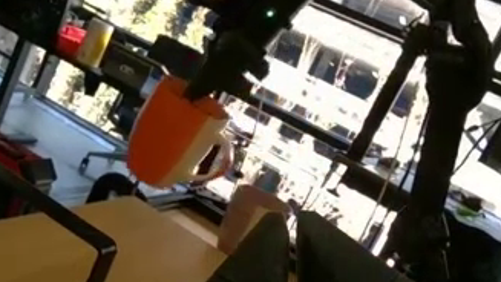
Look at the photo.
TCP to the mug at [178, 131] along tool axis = 16 inches
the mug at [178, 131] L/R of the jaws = left
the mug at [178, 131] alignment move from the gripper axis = 3 inches left / 5 inches down
